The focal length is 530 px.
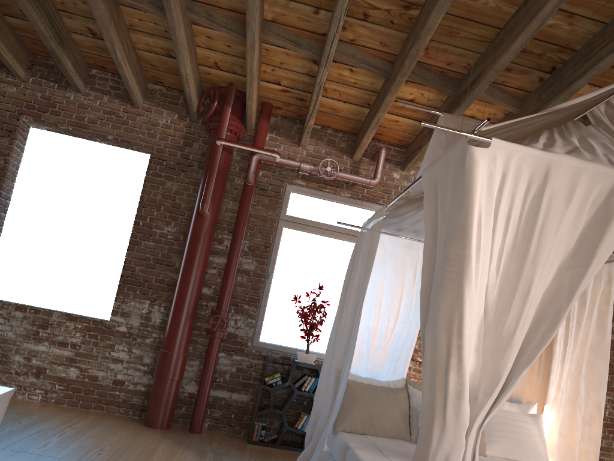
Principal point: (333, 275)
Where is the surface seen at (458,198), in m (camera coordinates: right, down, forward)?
(0.53, -0.33, 2.25)

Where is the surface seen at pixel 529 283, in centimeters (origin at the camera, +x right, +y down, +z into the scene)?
(81, 3, 219)

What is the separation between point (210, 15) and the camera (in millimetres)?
4100

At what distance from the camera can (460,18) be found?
3.70m

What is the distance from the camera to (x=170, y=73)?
5236 millimetres

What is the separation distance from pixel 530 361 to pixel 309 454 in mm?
2208

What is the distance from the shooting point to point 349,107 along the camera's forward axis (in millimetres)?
5246

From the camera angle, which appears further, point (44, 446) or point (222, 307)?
point (222, 307)

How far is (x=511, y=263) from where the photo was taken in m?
2.24

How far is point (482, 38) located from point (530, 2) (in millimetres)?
569

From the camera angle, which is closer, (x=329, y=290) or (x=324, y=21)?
(x=324, y=21)

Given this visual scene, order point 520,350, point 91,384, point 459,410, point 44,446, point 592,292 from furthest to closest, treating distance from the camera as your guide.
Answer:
point 91,384 > point 592,292 > point 44,446 > point 520,350 > point 459,410

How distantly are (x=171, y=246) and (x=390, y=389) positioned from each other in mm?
2733

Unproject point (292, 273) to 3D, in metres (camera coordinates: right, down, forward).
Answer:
(-0.43, -0.03, 5.68)

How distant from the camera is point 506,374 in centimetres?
214

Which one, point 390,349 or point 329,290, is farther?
point 329,290

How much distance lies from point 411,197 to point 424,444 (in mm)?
1951

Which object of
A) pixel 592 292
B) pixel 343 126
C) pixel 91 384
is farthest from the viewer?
pixel 343 126

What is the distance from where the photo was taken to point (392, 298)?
4418 millimetres

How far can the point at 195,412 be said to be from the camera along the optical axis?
509 cm

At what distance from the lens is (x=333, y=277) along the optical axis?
18.8 ft

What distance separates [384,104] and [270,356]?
261 cm

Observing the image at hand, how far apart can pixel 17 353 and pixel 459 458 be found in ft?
15.3
